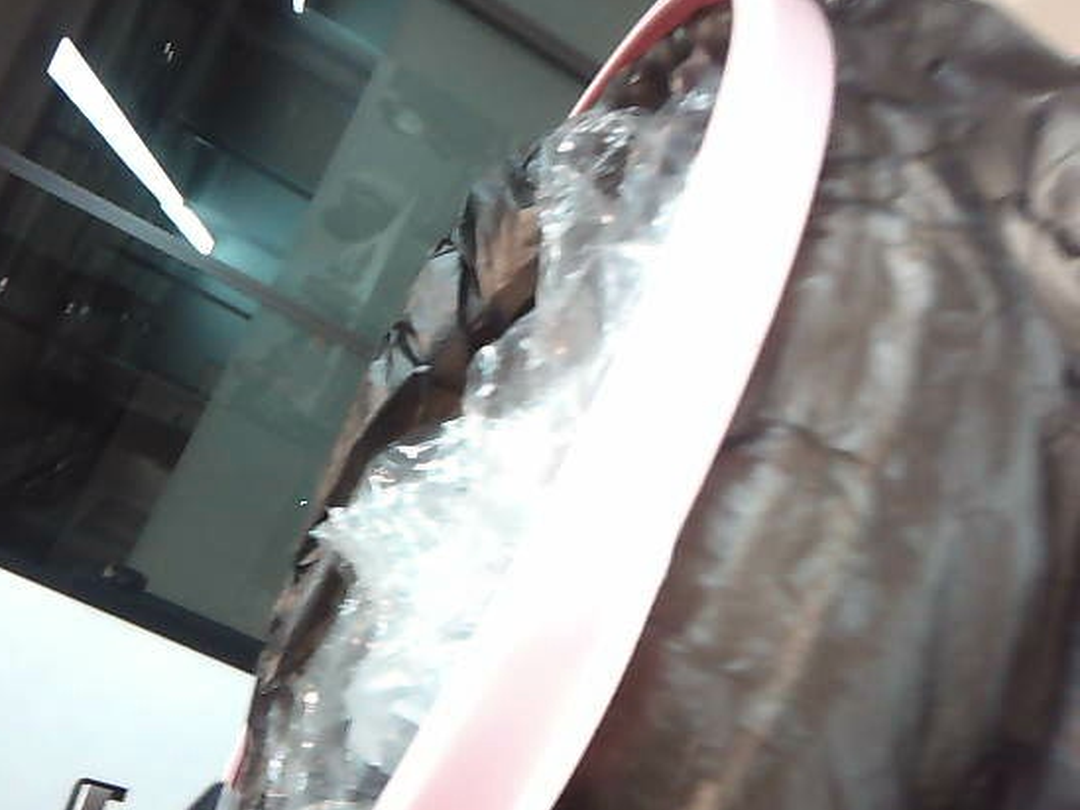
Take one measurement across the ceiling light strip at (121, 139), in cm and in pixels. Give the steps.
Real size ≈ 73.0 cm
Edges: (55, 51), (207, 254)
Size in pixels = √((207 - 55)² + (254 - 51)²) = 254 px
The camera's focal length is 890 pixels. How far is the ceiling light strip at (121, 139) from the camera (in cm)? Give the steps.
Distance from the camera = focal length · real size / size in pixels = 890 · 73.0 / 254 = 255.8 cm
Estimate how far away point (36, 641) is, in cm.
101.2
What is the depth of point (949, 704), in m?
0.111
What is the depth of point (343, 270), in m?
2.796
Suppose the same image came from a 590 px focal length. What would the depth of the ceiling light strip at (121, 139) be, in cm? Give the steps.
Distance from the camera = focal length · real size / size in pixels = 590 · 73.0 / 254 = 169.6 cm
